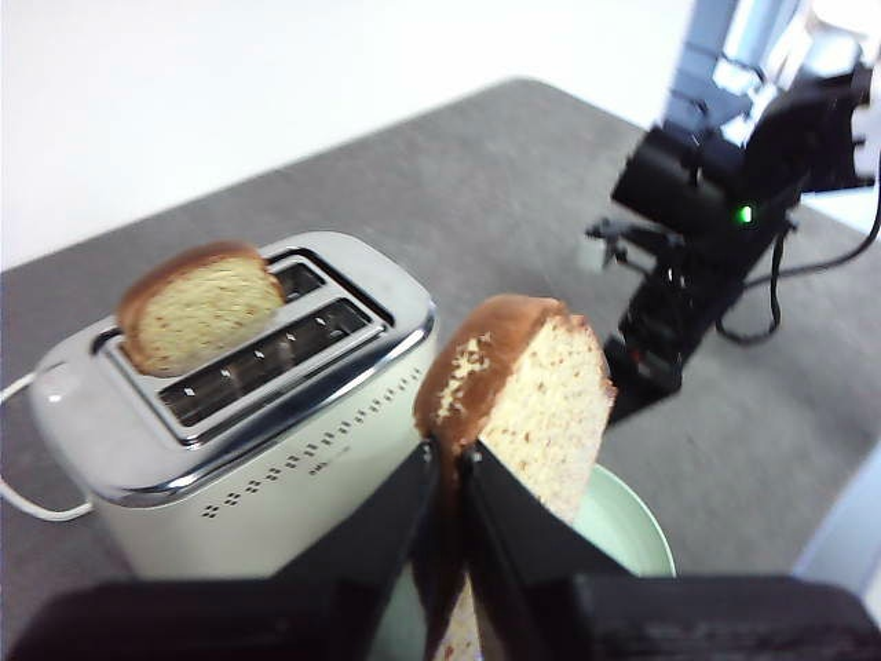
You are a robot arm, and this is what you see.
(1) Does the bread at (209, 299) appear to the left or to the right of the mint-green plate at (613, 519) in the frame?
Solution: Left
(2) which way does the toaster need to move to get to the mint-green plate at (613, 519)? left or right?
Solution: Right
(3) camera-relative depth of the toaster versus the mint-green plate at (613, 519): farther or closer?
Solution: Closer
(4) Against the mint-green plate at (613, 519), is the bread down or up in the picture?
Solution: Up
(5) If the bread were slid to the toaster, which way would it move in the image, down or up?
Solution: Down
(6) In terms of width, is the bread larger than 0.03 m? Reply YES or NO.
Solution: YES
